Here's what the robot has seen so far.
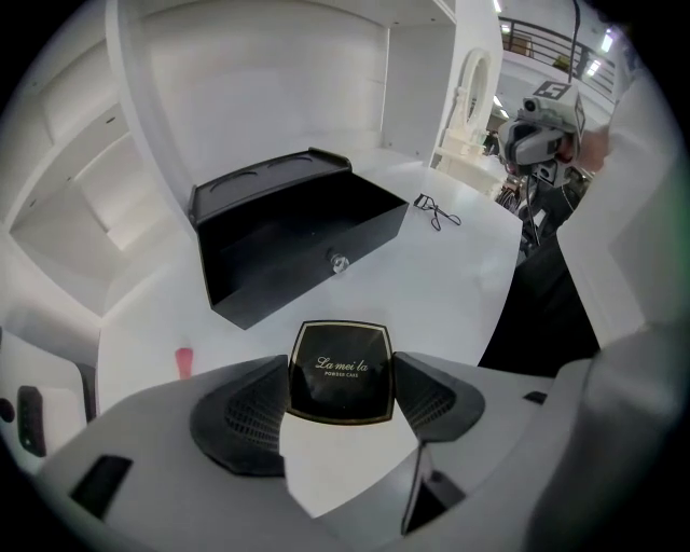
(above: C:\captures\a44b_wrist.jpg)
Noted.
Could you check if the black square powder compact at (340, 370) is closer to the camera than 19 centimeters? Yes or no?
Yes
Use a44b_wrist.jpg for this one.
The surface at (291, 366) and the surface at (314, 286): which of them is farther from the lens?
surface at (314, 286)
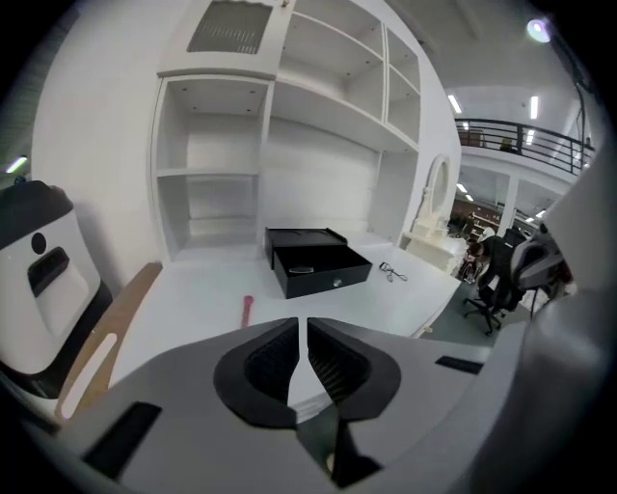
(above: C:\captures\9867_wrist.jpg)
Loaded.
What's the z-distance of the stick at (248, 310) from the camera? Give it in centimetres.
24.4
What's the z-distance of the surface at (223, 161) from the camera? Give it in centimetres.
45.4
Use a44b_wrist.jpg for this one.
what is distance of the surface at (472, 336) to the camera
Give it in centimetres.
14.8
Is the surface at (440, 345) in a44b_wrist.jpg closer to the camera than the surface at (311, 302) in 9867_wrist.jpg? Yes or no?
Yes
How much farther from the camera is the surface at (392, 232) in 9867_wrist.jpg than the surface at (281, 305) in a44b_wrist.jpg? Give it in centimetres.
57.1
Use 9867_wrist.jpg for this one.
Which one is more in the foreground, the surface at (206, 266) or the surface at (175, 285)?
surface at (175, 285)
